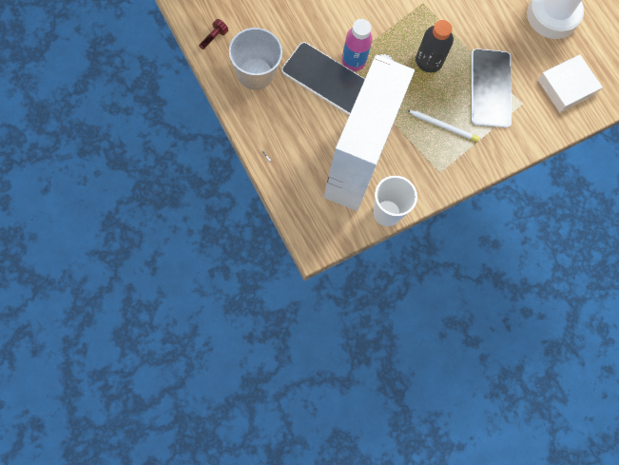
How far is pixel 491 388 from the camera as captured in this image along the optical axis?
2.14m

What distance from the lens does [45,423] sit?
6.700ft

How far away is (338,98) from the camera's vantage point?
1360 mm

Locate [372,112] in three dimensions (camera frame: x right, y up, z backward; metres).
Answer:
(0.090, 0.172, -1.132)

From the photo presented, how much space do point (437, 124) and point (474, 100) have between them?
0.08 meters

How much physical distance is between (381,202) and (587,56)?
0.48 metres

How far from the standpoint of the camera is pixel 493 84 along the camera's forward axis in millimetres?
1388

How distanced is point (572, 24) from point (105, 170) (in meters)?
1.36

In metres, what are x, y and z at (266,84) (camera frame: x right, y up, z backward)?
(-0.073, 0.254, -1.351)

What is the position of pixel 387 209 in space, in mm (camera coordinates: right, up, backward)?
(130, 38, -1313)

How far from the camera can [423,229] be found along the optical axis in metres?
2.26

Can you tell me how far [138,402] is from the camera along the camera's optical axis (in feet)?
6.80

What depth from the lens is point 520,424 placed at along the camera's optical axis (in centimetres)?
211.9

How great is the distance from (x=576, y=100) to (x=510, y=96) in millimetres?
114

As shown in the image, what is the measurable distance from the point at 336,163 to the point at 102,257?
1.20m

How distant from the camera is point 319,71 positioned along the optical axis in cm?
137.2

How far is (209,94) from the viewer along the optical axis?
135.6 centimetres

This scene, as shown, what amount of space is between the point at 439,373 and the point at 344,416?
0.28 m
